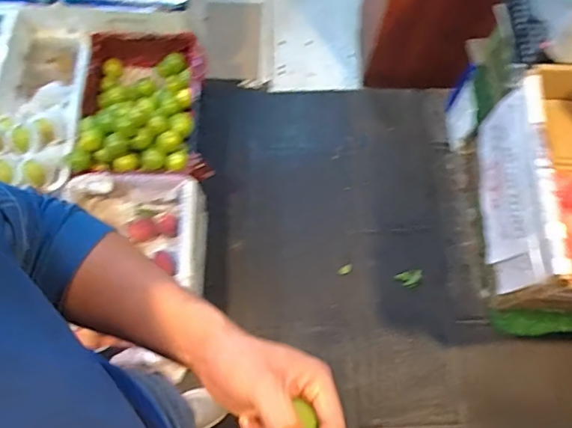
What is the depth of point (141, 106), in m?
1.294
